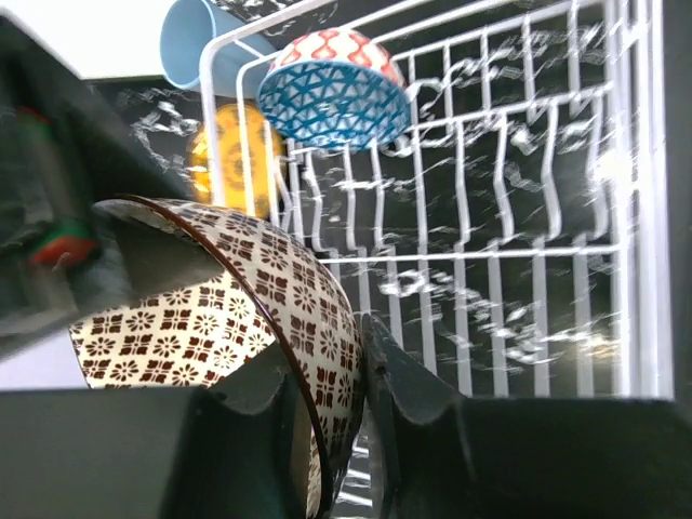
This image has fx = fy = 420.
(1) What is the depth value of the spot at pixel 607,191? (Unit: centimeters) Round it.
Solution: 30 cm
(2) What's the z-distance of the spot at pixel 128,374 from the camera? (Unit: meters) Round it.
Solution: 0.16 m
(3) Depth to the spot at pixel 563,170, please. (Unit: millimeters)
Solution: 319 mm
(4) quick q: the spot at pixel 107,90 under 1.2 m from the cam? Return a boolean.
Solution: True
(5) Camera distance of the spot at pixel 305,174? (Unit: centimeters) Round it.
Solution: 44 cm
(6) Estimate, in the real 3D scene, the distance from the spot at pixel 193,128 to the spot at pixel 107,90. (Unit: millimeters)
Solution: 199 mm
